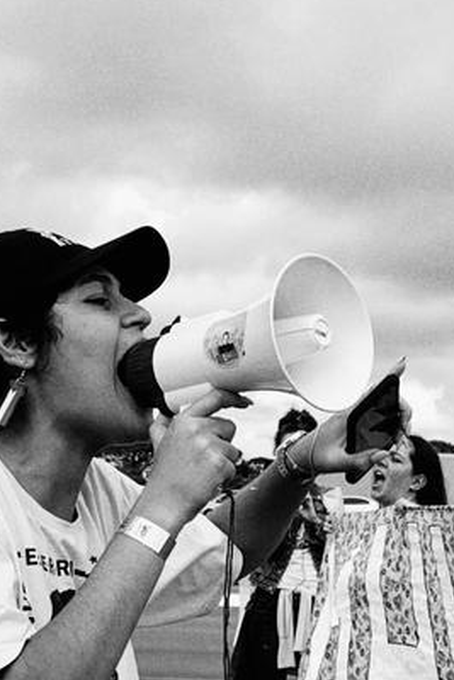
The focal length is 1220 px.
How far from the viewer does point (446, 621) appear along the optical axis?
3313 millimetres

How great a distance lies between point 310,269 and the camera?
6.95ft

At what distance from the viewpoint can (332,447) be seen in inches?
94.3

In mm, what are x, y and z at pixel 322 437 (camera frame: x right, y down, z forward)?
(189, 194, 2437)

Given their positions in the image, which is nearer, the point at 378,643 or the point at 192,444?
the point at 192,444

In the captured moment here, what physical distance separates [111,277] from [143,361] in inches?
7.8

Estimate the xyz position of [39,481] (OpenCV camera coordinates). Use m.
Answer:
(-0.31, 0.24, 2.05)

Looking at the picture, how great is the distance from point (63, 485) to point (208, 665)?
357 inches

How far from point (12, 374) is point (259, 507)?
2.43 feet

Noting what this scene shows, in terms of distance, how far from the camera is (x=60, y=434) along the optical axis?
81.3 inches

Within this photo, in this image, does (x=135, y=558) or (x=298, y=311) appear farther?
(x=298, y=311)

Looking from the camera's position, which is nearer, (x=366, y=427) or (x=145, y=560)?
(x=145, y=560)

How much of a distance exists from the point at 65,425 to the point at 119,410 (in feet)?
0.31

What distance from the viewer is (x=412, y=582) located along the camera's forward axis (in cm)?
349

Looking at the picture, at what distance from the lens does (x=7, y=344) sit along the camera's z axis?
2.07 metres

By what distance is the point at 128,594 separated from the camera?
1703 millimetres

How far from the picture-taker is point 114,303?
7.05ft

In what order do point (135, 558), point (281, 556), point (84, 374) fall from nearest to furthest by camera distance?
point (135, 558) < point (84, 374) < point (281, 556)

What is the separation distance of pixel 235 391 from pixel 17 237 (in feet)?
1.52

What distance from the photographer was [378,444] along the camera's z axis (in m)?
2.30

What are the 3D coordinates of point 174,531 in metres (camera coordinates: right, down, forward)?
(-0.08, 0.28, 1.79)

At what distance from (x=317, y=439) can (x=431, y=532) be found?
45.3 inches

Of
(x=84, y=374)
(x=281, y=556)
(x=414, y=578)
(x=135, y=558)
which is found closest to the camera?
(x=135, y=558)
